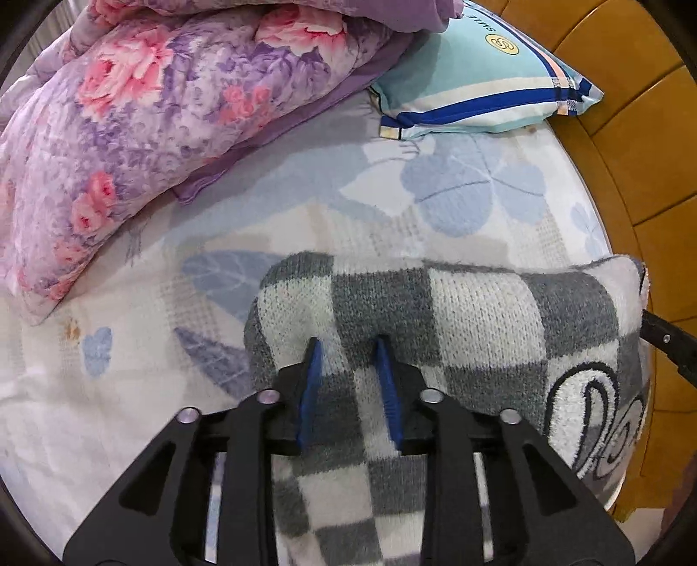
1. Please tell me the depth of the spot at pixel [351, 77] as seen from the camera.
A. 9.0 in B. 13.9 in
A.
2. the depth at the spot at pixel [510, 295]?
A. 3.1 in B. 4.5 in
B.
3. Give the depth of the spot at pixel [524, 227] relative to the camera.
A. 19.3 in B. 10.5 in
B.
4. How far away does the spot at pixel [207, 399] sit from the point where this was shot?
A. 14.9 in B. 8.5 in
B.
5. I wonder if the spot at pixel [201, 249] is further away from the camera than the spot at pixel [562, 168].
A. Yes B. No
B.
6. What's the z-distance of the spot at pixel [468, 147] from the camera?
A. 11.4 in B. 24.2 in
A.
7. what is distance between the spot at pixel [562, 168] and the spot at pixel [524, 227]
A. 3.7 in B. 8.1 in
B.
